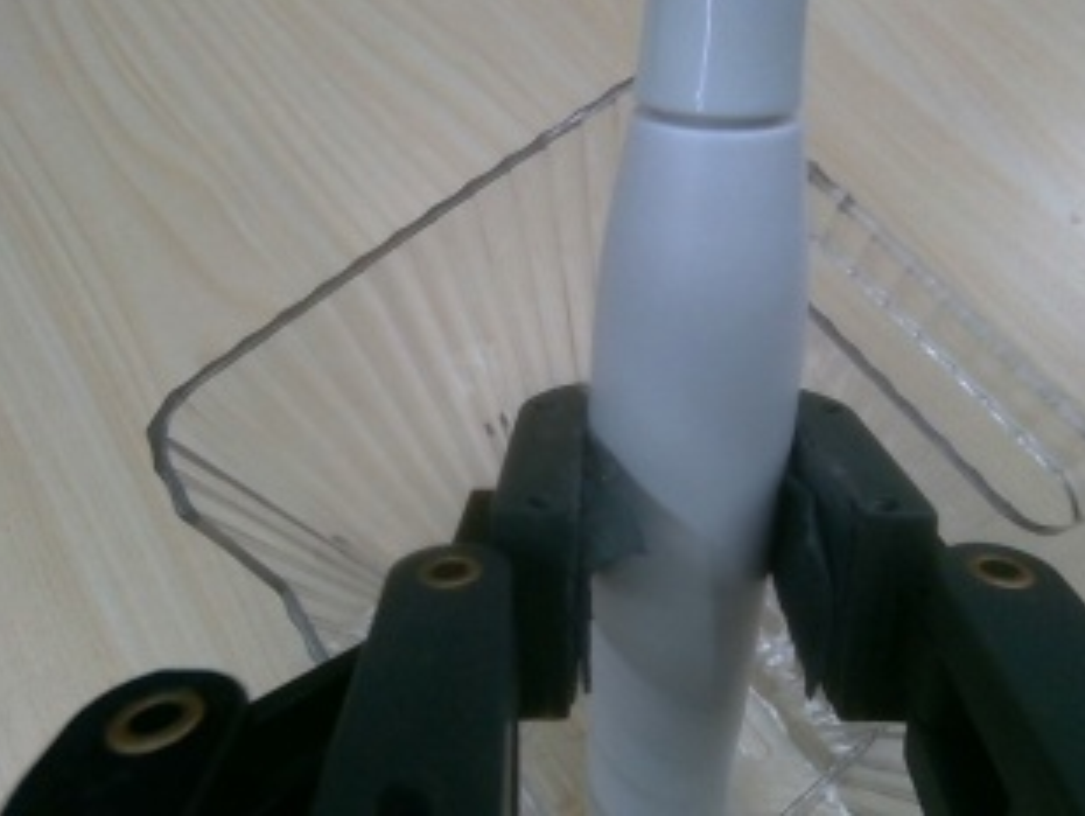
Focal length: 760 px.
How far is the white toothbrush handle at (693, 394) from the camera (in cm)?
8.7
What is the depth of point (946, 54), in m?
0.275
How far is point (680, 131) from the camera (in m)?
0.076
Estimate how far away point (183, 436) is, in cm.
21.0
